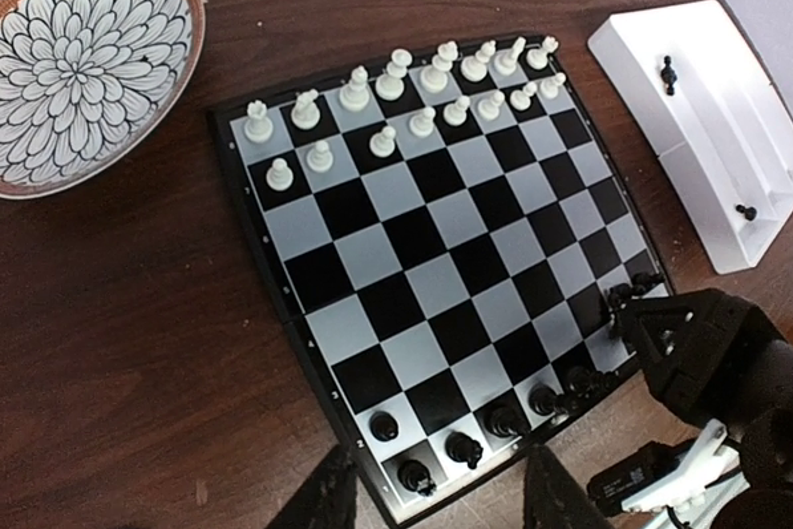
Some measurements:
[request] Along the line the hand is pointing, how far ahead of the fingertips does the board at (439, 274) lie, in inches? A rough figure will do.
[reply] Roughly 7 in ahead of the tips.
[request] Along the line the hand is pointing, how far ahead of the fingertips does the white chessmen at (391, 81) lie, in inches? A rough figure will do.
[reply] Roughly 9 in ahead of the tips.
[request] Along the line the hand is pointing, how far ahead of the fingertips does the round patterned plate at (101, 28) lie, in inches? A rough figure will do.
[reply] Roughly 9 in ahead of the tips.
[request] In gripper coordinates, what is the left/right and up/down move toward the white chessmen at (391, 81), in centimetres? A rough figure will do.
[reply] The in-plane displacement from the gripper axis to the white chessmen at (391, 81) amounts to 3 cm to the left and 6 cm up.
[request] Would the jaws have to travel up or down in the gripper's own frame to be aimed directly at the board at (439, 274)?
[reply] To aim directly at the board at (439, 274), the end effector must shift, in its own frame, down.
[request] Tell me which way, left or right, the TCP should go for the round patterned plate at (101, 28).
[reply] Left for the round patterned plate at (101, 28).
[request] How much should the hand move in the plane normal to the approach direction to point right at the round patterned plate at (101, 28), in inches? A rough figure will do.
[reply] It's 10 in to the left and 5 in up.
